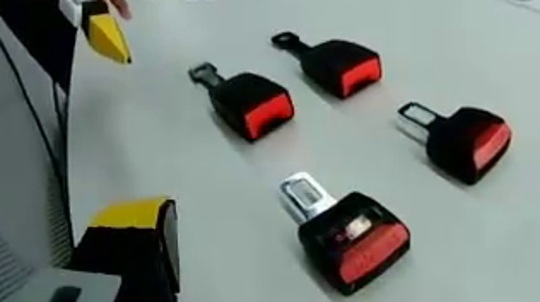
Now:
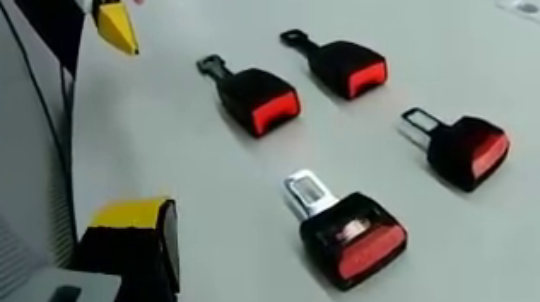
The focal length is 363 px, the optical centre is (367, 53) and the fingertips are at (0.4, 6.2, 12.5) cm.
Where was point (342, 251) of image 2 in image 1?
[343, 254]
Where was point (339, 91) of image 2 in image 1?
[332, 90]
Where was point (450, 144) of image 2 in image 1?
[449, 136]
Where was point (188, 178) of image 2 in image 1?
[184, 185]
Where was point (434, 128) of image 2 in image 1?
[432, 121]
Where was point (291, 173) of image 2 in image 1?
[287, 176]
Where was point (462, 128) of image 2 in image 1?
[460, 119]
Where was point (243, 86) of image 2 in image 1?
[235, 91]
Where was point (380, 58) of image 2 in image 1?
[373, 55]
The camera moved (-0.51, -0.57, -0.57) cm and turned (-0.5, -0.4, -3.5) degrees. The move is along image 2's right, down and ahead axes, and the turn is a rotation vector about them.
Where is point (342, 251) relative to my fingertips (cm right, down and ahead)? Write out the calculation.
Same point in image 1: (343, 254)
Lens distortion: too large to triangulate
Depth ≈ 17.7 cm
Right of the camera ≈ -1.4 cm
Down from the camera ≈ 10.8 cm
Offset = (right, down, depth) - fingertips = (-1.4, 10.8, 17.7) - (0.4, 6.2, 12.5) = (-1.8, 4.6, 5.2) cm
Would the fingertips close on that exact spot? no
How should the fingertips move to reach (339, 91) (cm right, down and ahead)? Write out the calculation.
Same point in image 1: (332, 90)
Lens distortion: small
Without the rotation = (332, 90) rotated by (0.5, 0.4, 3.5) degrees = (332, 85)
Disparity in x = 332 - 339 = -7 px, too small to triangulate
Depth ≈ 34.1 cm
Right of the camera = (x - centre x) × depth / focal length = (339 - 367) × 34.1 / 363 = -2.6 cm
Down from the camera = (y - centre y) × depth / focal length = (91 - 53) × 34.1 / 363 = 3.6 cm
Offset = (right, down, depth) - fingertips = (-2.6, 3.6, 34.1) - (0.4, 6.2, 12.5) = (-3.0, -2.6, 21.6) cm
Would the fingertips close on that exact spot? no
